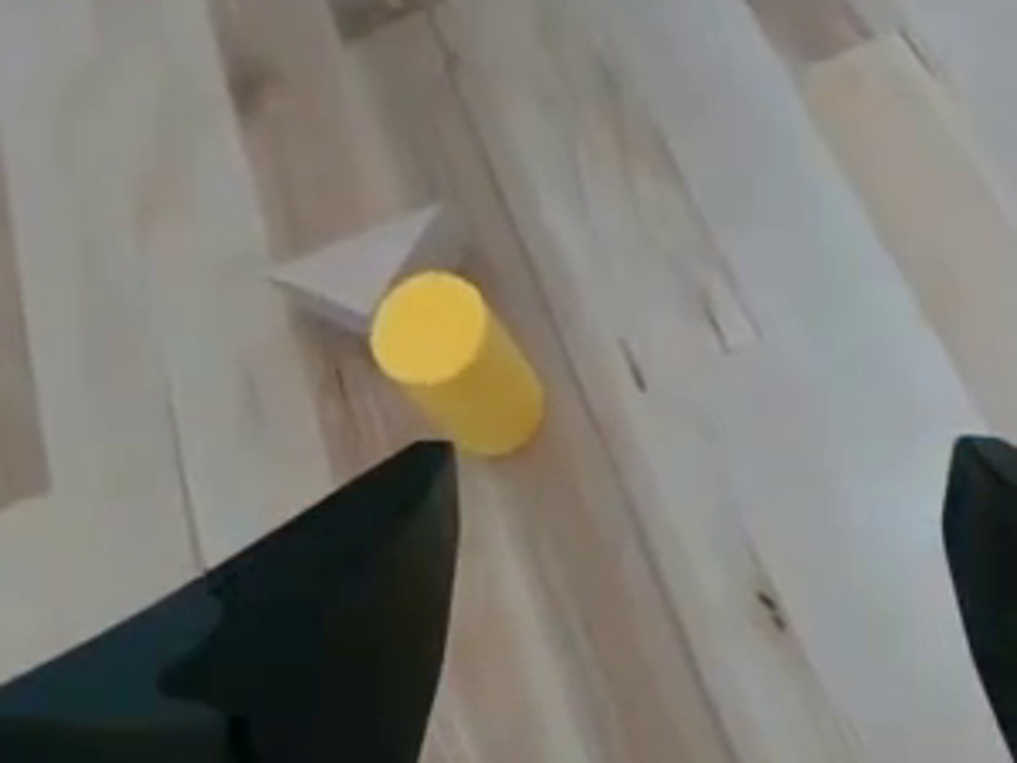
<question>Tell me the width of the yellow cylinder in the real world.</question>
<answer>The yellow cylinder measures 29 mm across.</answer>
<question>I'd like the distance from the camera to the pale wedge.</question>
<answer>The pale wedge sits 318 mm from the camera.</answer>
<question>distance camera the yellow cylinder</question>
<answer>The distance between the lens and the yellow cylinder is 267 mm.</answer>
